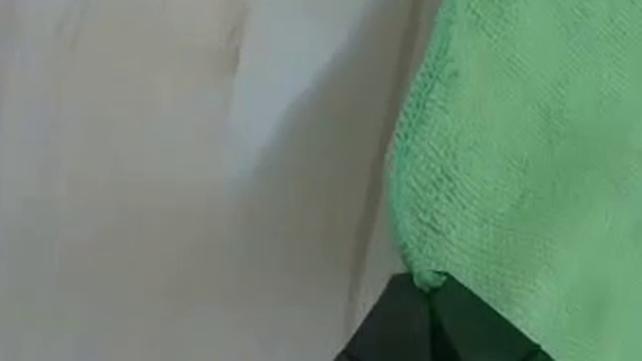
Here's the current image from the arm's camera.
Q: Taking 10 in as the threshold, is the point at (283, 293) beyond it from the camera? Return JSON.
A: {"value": false}
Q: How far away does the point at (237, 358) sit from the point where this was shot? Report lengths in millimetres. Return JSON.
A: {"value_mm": 154}
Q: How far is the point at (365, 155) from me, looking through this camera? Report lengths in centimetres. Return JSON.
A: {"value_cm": 16.3}
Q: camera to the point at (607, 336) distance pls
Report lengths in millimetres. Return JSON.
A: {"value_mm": 185}
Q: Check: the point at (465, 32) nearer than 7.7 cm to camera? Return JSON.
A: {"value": false}
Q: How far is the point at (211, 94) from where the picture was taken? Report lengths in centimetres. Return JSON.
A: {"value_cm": 14.9}
